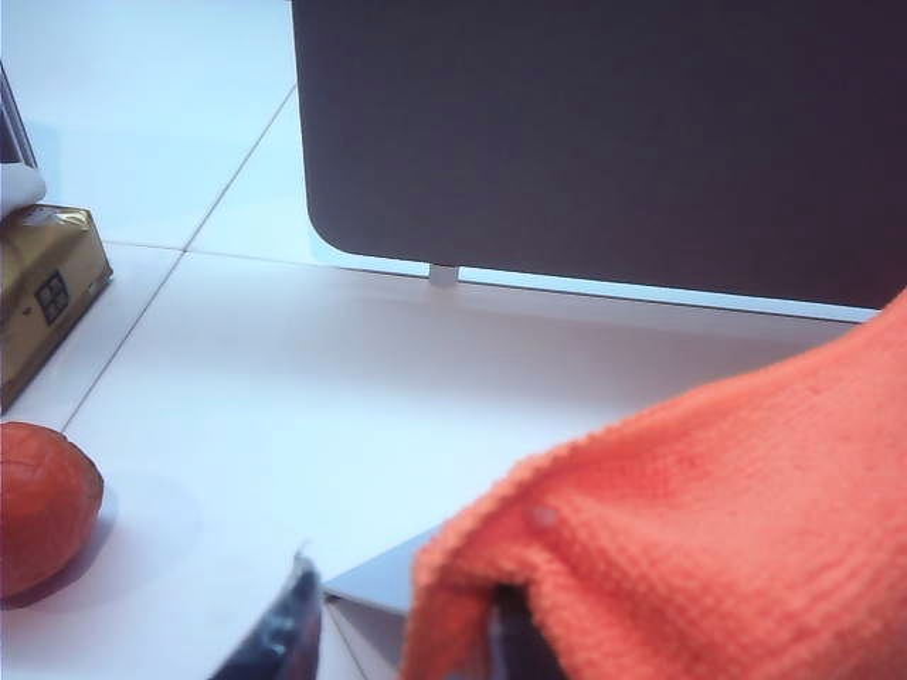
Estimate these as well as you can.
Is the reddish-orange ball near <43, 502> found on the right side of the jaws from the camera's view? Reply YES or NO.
NO
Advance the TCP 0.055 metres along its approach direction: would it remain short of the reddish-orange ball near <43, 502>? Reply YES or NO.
YES
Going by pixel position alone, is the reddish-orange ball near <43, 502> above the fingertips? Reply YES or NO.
YES
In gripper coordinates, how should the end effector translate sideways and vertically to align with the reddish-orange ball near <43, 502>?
left 0.163 metres; down 0.105 metres
